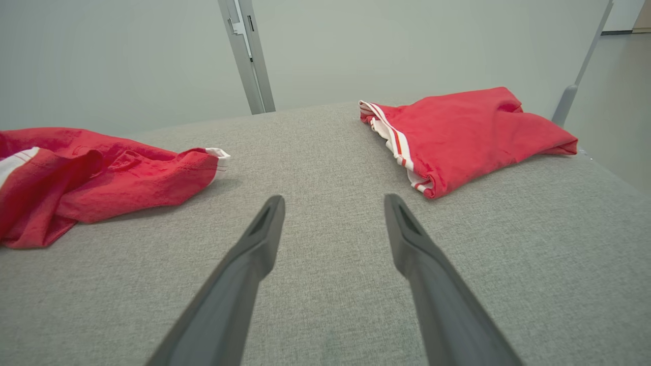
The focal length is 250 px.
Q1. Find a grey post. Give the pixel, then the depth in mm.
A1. (247, 56), 602 millimetres

